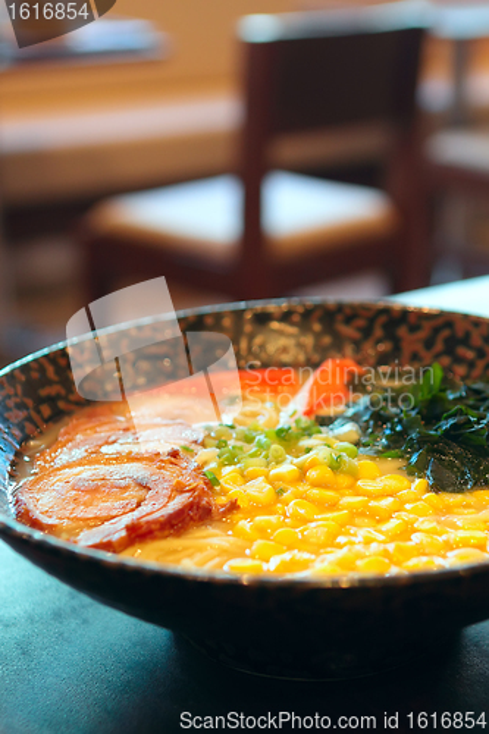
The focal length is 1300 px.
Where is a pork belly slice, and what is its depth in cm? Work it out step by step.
Pixel: (119, 499)
Endpoints: (13, 505), (231, 502)
Span in pixels = √((231 − 13)² + (505 − 502)²) = 218 px
Real span ≈ 7.2 cm
Depth = focal length × real span ÷ span in pixels = 1300 × 7.2 ÷ 218 = 42.9 cm
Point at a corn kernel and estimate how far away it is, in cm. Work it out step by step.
Pixel: (291, 561)
Endpoints: (269, 565), (314, 558)
Span in pixels = √((314 − 269)² + (565 − 558)²) = 46 px
Real span ≈ 1.4 cm
Depth = focal length × real span ÷ span in pixels = 1300 × 1.4 ÷ 46 = 39.6 cm
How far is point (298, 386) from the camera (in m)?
0.517
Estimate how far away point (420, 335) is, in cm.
51.2
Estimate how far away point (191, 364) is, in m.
0.515
